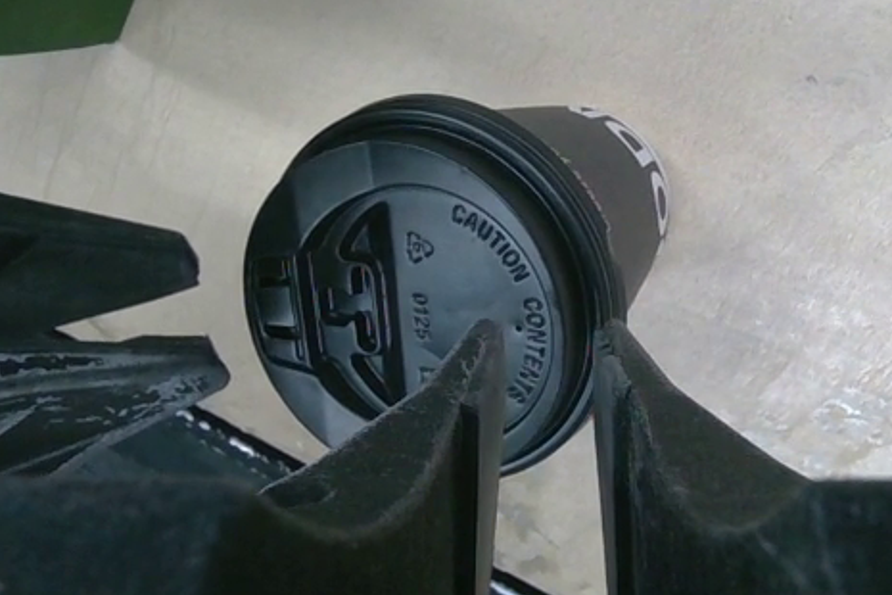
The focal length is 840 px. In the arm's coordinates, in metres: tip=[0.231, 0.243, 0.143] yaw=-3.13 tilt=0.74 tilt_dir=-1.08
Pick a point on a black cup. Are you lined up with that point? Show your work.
Black cup: pixel (453, 214)
Where the gripper would land, going straight down: (594, 298)
Gap right in the image ≈ -0.028 m
Gap up in the image ≈ 0.016 m
Image right, in the arm's axes = (cos(yaw), sin(yaw)) = (cos(-3.13), sin(-3.13)) = (-1.000, -0.012)
Image up, in the arm's axes = (-sin(yaw), cos(yaw)) = (0.012, -1.000)
Move = gap right × image right + gap up × image up = -0.028 × (-1.000, -0.012) + 0.016 × (0.012, -1.000) = (0.028, -0.016) m
Goal = tip + move = (0.231, 0.243) + (0.028, -0.016) = (0.259, 0.227) m
Length of the move = √(0.028² + (-0.016)²) = 0.032 m
Lined up (within 0.02 m)? 0.032 ≥ 0.02, so no
